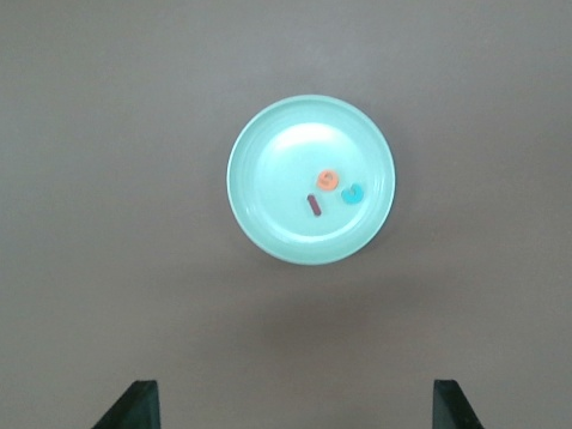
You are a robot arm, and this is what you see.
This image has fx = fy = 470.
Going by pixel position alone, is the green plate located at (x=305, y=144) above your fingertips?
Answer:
yes
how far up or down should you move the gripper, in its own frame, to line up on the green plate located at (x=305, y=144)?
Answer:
up 11.2 centimetres
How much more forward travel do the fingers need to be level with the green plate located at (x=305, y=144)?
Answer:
around 40.4 centimetres
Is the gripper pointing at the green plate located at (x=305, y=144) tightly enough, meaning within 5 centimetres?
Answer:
no
